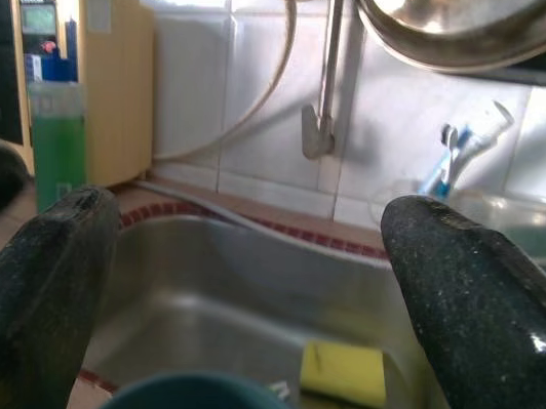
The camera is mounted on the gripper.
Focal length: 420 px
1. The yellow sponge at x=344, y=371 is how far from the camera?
47.5 centimeters
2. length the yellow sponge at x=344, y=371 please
9.1 centimeters
